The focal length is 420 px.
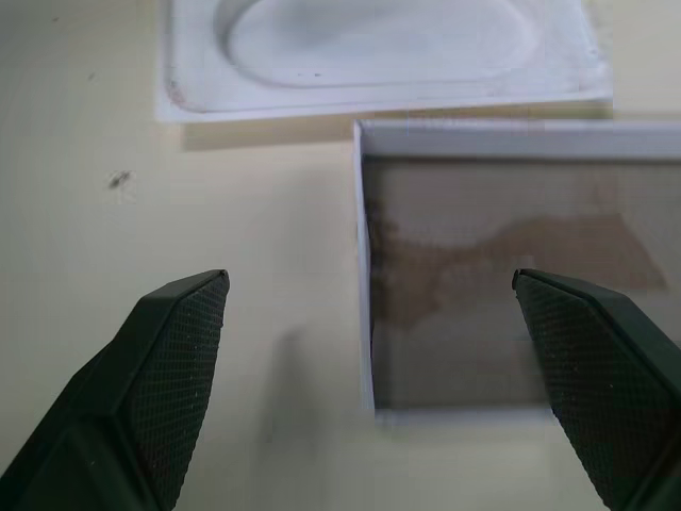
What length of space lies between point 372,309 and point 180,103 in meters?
0.109

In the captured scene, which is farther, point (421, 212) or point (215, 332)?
point (421, 212)

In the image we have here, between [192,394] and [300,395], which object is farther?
[300,395]

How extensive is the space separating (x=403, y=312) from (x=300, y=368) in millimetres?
34

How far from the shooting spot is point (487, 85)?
6.54 inches

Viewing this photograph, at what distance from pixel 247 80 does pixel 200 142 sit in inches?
1.31

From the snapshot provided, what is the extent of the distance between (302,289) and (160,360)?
0.219 ft

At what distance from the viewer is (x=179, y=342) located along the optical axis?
0.235ft

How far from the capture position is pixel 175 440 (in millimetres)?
68

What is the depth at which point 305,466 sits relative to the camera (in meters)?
0.109

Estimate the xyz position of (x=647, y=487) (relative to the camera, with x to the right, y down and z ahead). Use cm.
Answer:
(4.6, 3.4, 6.1)

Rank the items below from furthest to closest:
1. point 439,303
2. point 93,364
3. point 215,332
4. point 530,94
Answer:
point 530,94 > point 439,303 > point 215,332 > point 93,364

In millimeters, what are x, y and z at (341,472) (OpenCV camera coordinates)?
(2, 56, 108)

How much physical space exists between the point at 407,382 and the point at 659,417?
64 millimetres

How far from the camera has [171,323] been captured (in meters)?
0.069

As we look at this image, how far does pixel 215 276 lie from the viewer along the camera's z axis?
93mm

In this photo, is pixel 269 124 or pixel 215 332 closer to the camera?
pixel 215 332

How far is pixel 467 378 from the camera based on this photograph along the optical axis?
0.376ft

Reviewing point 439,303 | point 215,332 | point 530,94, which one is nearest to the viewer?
point 215,332

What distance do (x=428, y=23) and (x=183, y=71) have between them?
0.105 meters

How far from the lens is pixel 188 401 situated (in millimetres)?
75

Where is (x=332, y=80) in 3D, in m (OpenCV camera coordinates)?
(-0.001, -0.070, 0.167)

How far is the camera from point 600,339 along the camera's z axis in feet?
0.227
